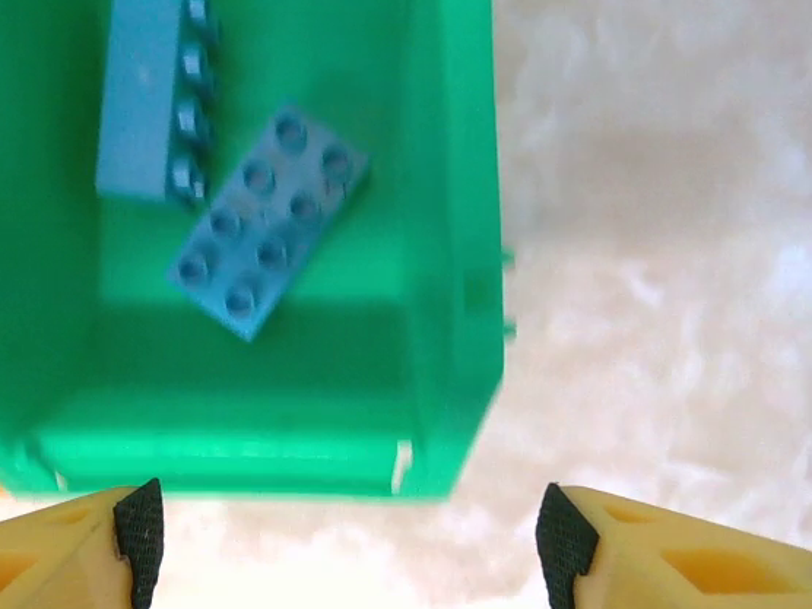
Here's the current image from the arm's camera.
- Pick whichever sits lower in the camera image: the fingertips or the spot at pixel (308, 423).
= the fingertips
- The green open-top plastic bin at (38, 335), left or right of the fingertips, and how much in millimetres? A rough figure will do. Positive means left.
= +81
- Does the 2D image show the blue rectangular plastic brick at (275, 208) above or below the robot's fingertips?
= above
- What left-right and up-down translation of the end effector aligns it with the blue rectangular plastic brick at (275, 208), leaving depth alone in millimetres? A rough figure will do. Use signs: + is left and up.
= [+20, +24]
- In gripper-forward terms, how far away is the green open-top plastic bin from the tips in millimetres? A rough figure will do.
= 63
